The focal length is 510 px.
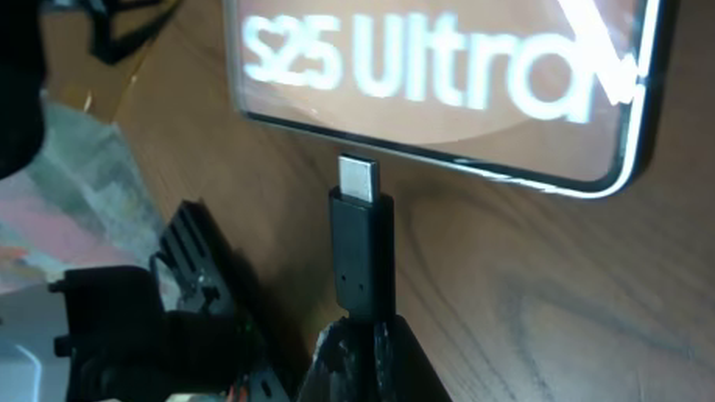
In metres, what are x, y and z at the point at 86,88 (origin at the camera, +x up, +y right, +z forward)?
(0.194, -0.465, 0.849)

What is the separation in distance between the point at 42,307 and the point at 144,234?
0.757 metres

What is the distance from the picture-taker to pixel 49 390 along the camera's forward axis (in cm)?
31.0

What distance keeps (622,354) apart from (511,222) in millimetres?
98

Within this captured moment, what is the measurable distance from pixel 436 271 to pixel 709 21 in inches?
8.70

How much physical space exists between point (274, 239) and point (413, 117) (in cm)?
41.7

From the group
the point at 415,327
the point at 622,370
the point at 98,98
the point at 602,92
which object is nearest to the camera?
the point at 602,92

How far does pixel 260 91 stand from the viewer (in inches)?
3.81

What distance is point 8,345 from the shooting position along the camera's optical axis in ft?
0.978

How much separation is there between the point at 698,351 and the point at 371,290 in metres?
0.234

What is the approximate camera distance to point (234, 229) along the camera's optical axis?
52.8 centimetres

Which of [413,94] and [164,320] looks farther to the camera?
[164,320]

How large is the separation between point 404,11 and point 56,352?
328 mm

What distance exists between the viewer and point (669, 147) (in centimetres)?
27.7

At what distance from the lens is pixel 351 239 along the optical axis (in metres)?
0.092

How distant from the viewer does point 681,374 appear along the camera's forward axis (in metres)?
0.250

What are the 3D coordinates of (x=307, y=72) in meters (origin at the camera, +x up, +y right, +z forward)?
(0.023, -0.009, 0.088)

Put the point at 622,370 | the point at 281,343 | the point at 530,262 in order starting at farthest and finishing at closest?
the point at 281,343 → the point at 530,262 → the point at 622,370

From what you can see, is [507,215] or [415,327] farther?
[415,327]

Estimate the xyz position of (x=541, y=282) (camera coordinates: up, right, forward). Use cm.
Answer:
(-4.9, 11.0, 30.6)

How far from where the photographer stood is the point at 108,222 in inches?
39.22

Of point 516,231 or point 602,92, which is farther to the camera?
point 516,231

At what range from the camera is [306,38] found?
86 millimetres
